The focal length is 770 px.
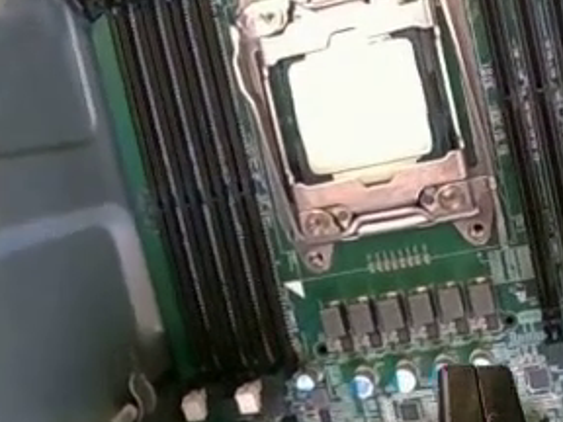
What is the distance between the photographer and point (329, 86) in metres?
0.248

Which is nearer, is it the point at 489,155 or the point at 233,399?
the point at 489,155

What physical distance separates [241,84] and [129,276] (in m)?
0.081

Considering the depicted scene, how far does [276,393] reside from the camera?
0.267 meters

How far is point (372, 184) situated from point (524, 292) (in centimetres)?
6.1

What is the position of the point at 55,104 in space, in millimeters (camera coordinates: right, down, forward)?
(-71, -35, 262)

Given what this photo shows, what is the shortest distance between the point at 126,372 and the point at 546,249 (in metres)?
0.148

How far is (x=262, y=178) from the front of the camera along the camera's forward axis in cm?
26.9

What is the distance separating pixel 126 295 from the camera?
284mm

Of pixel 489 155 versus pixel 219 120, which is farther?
pixel 219 120

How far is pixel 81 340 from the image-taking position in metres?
0.258

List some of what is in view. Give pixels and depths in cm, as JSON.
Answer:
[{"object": "socket", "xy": [364, 94], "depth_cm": 24.5}]

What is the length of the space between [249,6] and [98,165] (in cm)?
7.5

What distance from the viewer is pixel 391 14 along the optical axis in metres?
0.239

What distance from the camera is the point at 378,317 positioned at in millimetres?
261

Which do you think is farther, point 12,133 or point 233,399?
point 233,399

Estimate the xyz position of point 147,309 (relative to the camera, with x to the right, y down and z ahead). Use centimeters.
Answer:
(-4.7, 3.5, 29.0)

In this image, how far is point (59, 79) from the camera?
0.870 feet
